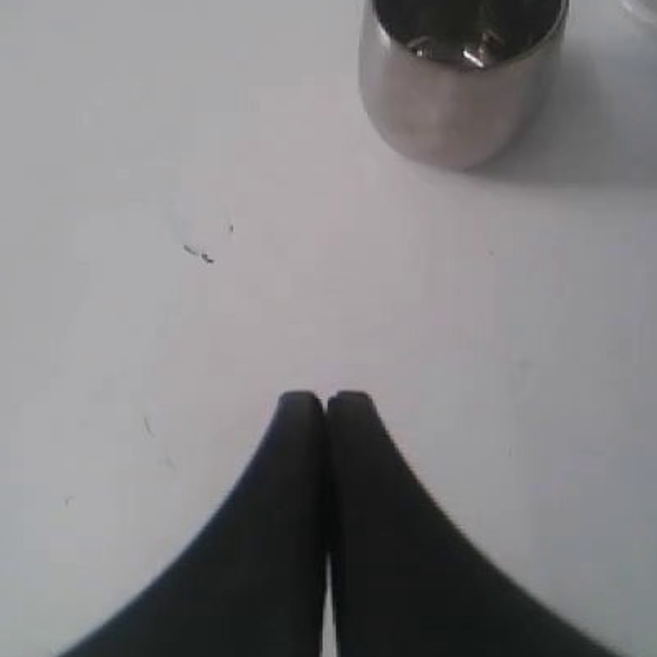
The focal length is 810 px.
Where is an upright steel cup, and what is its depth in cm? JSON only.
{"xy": [464, 40], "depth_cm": 32.9}
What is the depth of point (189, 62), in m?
0.36
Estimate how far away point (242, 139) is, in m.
0.34
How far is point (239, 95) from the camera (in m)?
0.35
